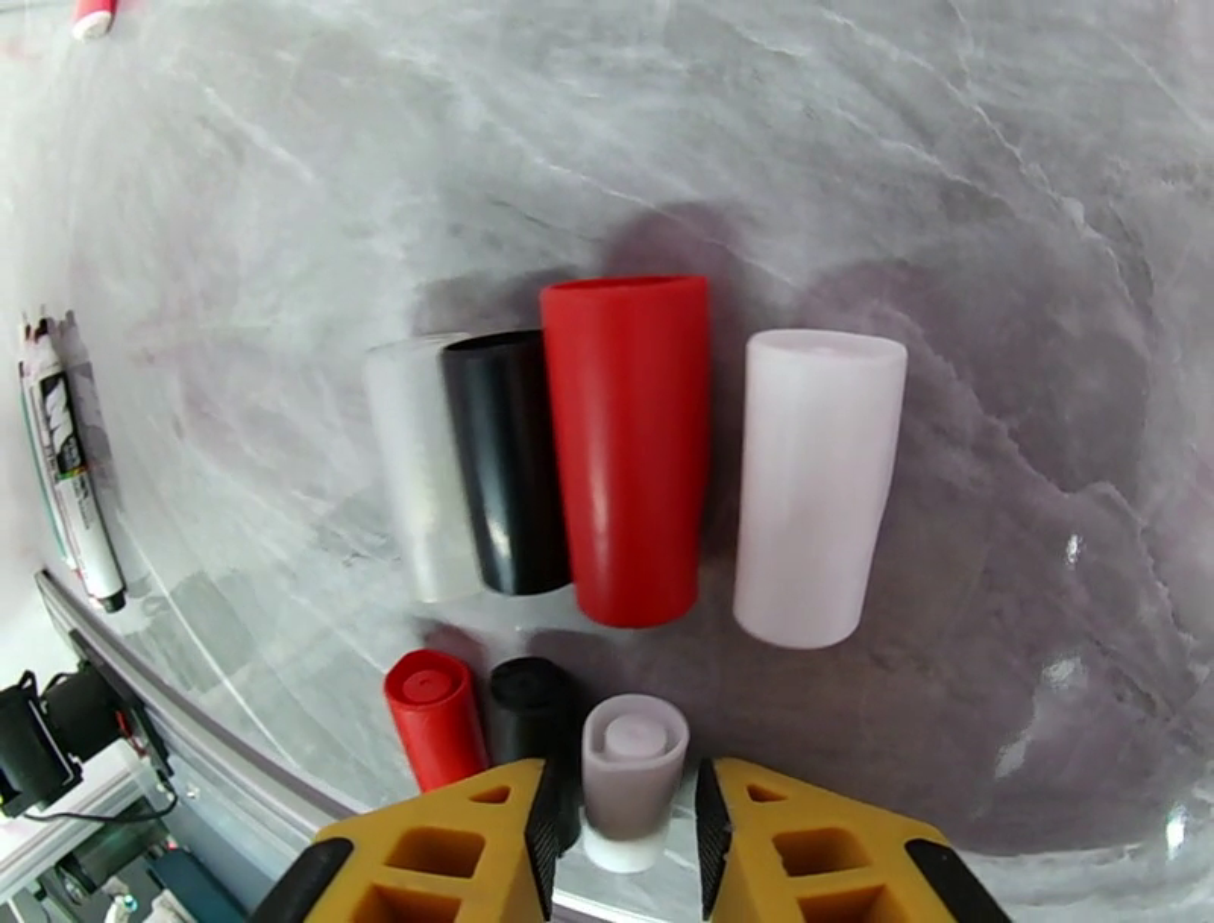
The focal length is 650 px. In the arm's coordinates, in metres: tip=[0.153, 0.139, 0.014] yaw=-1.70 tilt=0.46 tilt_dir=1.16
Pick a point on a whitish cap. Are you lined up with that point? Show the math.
Whitish cap: at (635, 771)
Where the gripper would land: (638, 782)
Error right in the picture ≈ 0.002 m
Error up in the picture ≈ 0.008 m
Picture right, in the arm's axes = (cos(yaw), sin(yaw)) = (cos(-1.70), sin(-1.70)) = (-0.129, -0.992)
Picture up, in the arm's axes = (-sin(yaw), cos(yaw)) = (0.992, -0.129)
Move = error right × picture right + error up × picture up = 0.002 × (-0.129, -0.992) + 0.008 × (0.992, -0.129) = (0.008, -0.003) m
Goal = tip + move = (0.153, 0.139) + (0.008, -0.003) = (0.161, 0.136) m
Distance to move = √(0.008² + (-0.003)²) = 0.009 m
Lined up (within 0.02 m)? 0.009 < 0.02, so yes
